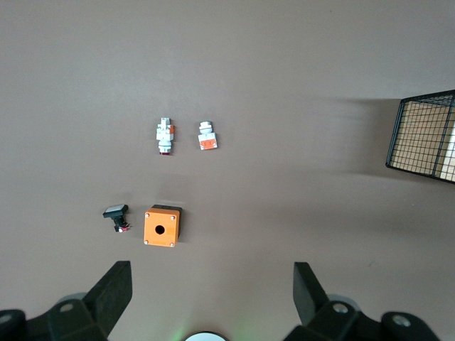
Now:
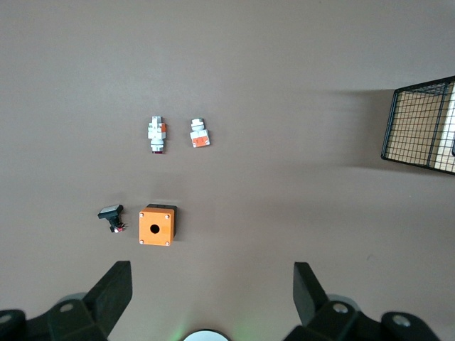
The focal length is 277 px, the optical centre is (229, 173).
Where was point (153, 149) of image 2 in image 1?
[161, 150]
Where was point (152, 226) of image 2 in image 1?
[157, 227]
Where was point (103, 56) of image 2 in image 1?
[114, 56]
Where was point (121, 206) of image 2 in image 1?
[126, 206]
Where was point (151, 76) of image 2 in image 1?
[161, 78]
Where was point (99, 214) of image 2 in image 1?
[104, 214]
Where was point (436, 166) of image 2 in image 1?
[442, 176]
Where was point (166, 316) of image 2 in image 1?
[166, 317]
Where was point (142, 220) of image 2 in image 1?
[147, 221]
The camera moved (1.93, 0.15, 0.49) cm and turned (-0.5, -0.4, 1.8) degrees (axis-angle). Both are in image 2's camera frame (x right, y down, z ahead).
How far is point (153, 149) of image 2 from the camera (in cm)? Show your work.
In image 1: (161, 150)
Lens distortion: small
Corrected for the turn = (161, 150) rotated by (0.5, 0.4, -1.8) degrees = (162, 150)
Parallax in x = 162 − 153 = 9 px, too small to triangulate
Estimated depth ≈ 62.1 cm
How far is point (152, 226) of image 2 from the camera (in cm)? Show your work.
In image 1: (157, 227)
Lens distortion: small
Corrected for the turn = (157, 227) rotated by (0.5, 0.4, -1.8) degrees = (161, 227)
Parallax in x = 161 − 152 = 9 px, too small to triangulate
Estimated depth ≈ 62.5 cm
